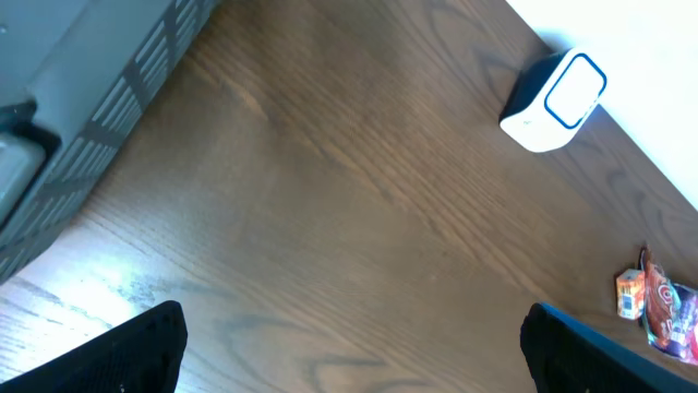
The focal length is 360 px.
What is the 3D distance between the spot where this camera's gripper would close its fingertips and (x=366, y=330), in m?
0.38

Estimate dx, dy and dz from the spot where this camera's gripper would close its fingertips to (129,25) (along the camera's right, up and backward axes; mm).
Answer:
(-96, 108, -57)

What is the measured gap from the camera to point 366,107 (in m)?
0.44

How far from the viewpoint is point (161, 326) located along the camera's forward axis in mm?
89

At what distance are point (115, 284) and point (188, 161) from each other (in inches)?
5.46

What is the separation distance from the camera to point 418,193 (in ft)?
1.54

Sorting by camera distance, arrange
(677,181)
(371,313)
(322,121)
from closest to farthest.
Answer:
(322,121), (371,313), (677,181)

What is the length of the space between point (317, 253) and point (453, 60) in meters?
0.32

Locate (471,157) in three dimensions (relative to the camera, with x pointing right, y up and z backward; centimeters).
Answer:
(17.0, 5.6, -50.3)

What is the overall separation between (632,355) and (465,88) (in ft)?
1.57

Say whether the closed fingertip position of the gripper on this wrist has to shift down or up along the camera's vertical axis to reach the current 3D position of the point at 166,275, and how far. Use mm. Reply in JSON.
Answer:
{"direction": "down", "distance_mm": 46}

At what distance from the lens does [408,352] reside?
472 mm

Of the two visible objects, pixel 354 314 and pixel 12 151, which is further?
pixel 354 314

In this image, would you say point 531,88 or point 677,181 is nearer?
point 531,88

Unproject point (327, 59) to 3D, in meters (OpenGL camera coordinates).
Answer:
(-0.029, 0.162, -0.418)

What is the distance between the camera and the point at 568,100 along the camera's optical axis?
0.47 m

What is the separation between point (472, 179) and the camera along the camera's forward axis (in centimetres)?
50.5

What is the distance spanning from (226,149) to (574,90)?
0.45 m

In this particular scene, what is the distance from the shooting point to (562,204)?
57.7 centimetres

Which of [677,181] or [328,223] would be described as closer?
[328,223]

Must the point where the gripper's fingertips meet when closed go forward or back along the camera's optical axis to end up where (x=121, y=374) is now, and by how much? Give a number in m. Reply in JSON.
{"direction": "back", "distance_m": 0.021}

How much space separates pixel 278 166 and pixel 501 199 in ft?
1.09

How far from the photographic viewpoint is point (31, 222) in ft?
0.61

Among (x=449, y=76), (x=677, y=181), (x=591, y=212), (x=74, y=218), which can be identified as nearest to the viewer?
(x=74, y=218)

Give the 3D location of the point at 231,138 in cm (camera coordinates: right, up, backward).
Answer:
(-12.9, 6.3, -37.9)

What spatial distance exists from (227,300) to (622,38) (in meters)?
0.62

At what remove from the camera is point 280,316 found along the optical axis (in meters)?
0.41
